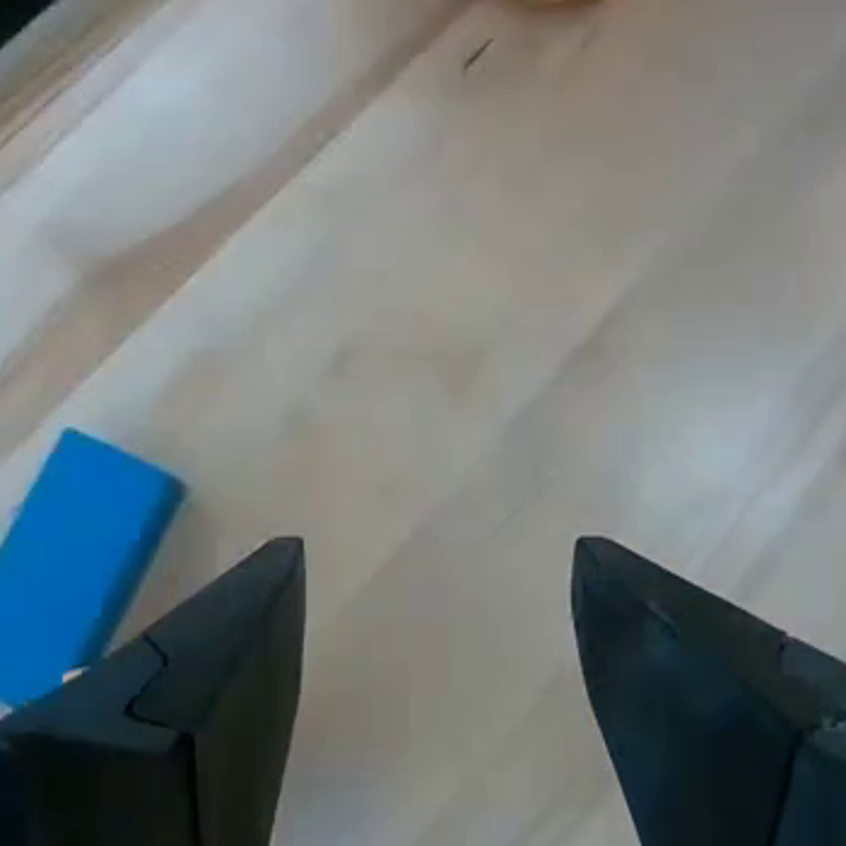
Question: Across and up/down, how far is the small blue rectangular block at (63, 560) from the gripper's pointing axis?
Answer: Left: 8.1 centimeters and down: 3.0 centimeters

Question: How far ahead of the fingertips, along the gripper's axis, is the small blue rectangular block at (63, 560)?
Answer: 6.0 centimeters

